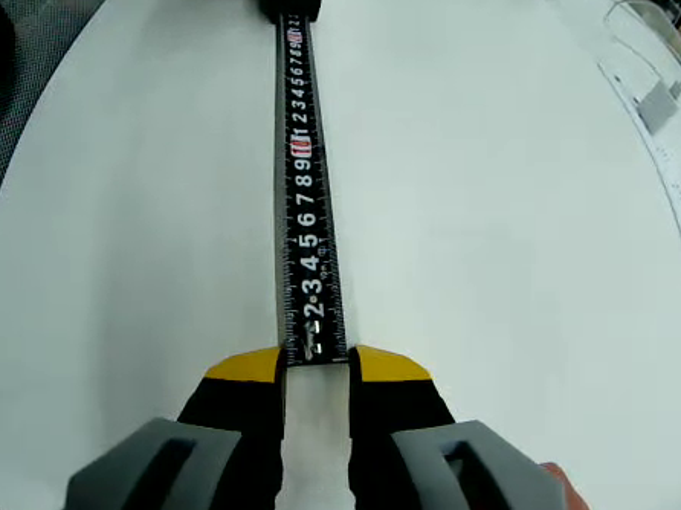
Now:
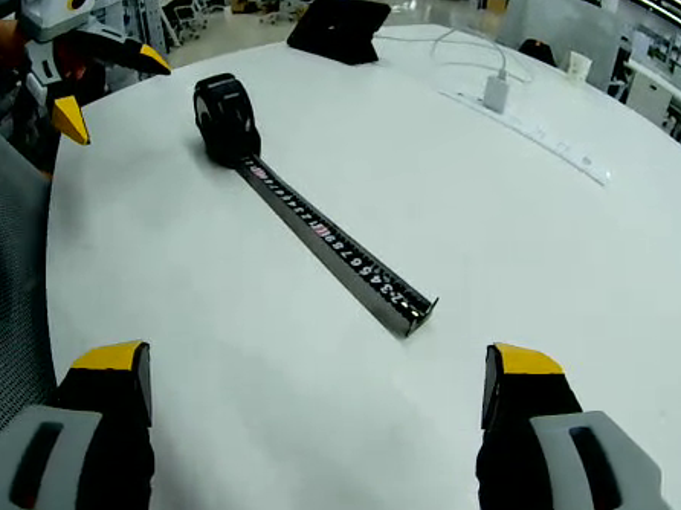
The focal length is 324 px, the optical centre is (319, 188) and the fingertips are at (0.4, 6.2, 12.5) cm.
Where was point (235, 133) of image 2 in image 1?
out of view
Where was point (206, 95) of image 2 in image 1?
out of view
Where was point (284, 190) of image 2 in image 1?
[305, 71]
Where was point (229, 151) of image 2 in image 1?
[278, 1]
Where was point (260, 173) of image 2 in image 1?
[295, 39]
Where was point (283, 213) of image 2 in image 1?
[279, 96]
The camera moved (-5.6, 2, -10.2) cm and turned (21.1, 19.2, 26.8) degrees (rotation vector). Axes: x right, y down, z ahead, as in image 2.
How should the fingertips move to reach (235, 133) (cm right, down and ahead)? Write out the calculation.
In image 1: out of view, so can't triangulate
Depth ≈ 31.3 cm
Right of the camera ≈ -8.3 cm
Down from the camera ≈ -5.5 cm
From the fingertips = (right, down, depth) - fingertips = (-8.3, -5.5, 31.3) - (0.4, 6.2, 12.5) = (-8.7, -11.7, 18.8) cm
Between the fingers? no
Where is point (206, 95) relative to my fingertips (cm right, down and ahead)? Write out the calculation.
In image 1: out of view, so can't triangulate
Depth ≈ 30.1 cm
Right of the camera ≈ -11.2 cm
Down from the camera ≈ -9.3 cm
From the fingertips = (right, down, depth) - fingertips = (-11.2, -9.3, 30.1) - (0.4, 6.2, 12.5) = (-11.6, -15.5, 17.6) cm
Between the fingers? no
